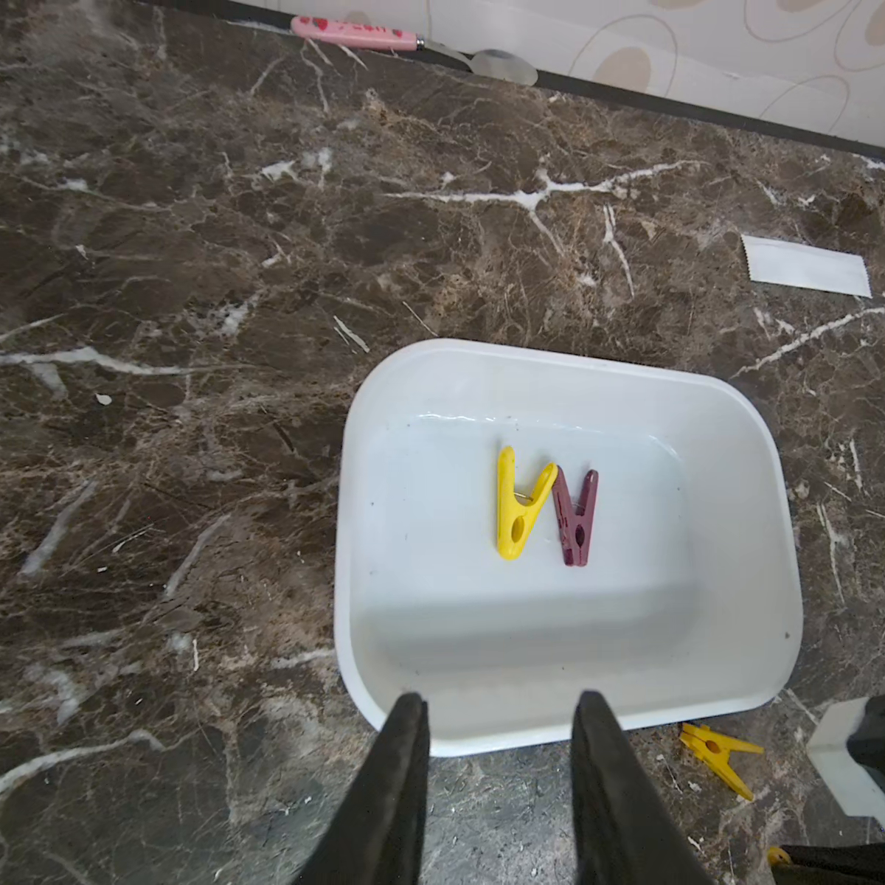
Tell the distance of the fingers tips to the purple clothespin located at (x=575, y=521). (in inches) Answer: 7.8 inches
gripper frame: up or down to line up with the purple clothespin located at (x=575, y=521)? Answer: down
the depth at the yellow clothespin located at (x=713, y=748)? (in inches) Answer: 11.7 inches
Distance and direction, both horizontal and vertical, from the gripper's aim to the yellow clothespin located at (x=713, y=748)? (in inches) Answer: 5.1 inches right / 7.8 inches down
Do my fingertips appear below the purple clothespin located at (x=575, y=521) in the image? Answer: yes
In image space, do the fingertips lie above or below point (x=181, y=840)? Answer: above
